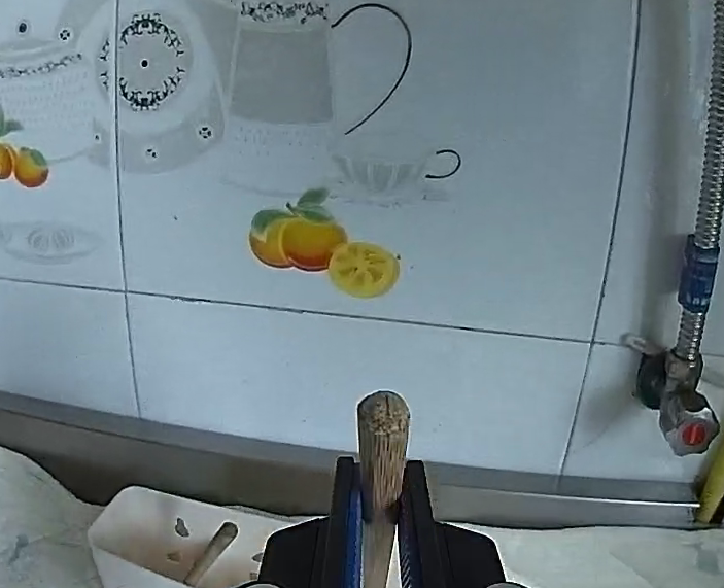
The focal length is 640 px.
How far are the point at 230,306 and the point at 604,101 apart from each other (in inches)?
11.05

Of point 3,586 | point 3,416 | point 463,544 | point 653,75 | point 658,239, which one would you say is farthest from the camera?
point 3,416

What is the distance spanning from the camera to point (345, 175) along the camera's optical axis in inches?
15.40

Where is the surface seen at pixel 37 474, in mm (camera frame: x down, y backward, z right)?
(151, -475, -277)

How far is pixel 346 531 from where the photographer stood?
0.098 m

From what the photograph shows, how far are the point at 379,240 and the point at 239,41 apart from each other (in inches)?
6.12

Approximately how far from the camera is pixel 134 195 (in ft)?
1.369

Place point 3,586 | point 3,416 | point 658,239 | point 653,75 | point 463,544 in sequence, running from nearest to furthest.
point 463,544 → point 653,75 → point 658,239 → point 3,586 → point 3,416

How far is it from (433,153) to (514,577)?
0.307 metres

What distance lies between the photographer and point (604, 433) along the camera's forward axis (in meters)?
0.425

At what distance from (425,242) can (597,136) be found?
12.7 centimetres

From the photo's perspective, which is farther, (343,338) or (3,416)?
(3,416)

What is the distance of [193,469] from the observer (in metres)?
0.458

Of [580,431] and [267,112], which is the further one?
[580,431]

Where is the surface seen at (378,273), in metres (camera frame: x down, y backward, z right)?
(-0.013, -0.410, 0.011)

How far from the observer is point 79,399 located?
19.27 inches

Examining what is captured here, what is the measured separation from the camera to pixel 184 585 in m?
0.290

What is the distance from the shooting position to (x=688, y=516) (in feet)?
1.332

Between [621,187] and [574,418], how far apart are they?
6.51 inches

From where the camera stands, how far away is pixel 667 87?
13.32 inches

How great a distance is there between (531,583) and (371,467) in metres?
0.380

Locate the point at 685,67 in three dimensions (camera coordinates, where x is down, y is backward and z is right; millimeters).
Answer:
(-139, -332, 195)

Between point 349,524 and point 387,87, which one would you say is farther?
point 387,87
